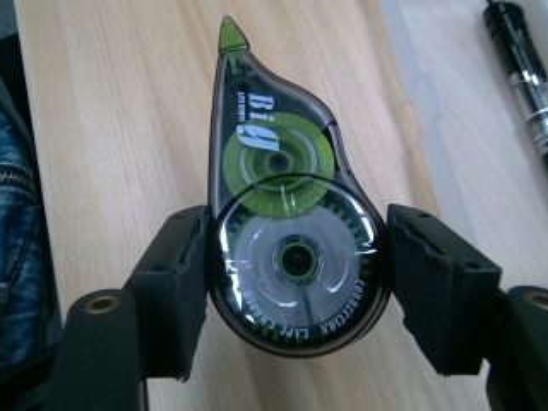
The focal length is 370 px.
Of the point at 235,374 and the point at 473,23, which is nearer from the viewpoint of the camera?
the point at 235,374

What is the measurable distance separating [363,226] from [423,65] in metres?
0.14

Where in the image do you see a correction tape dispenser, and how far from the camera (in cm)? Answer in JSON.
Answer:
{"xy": [285, 213], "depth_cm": 8.7}

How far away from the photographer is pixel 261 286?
0.08m

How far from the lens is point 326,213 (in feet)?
0.29

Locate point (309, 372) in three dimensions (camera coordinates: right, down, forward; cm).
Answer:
(1.3, 6.2, 13.7)

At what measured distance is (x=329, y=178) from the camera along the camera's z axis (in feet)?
0.29

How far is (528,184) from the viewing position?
6.60 inches

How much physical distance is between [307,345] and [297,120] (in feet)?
0.17

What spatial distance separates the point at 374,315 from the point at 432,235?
22 millimetres

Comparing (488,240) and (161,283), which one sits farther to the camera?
(488,240)

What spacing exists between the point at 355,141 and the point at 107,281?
0.12m

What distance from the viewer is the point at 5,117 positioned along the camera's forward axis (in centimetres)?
21.1

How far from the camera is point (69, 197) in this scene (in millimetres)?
156

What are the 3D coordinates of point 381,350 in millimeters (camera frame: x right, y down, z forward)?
(40, 55, 141)

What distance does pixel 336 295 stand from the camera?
84 mm

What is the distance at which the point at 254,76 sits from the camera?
9.3 cm

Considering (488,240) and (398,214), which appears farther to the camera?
(488,240)
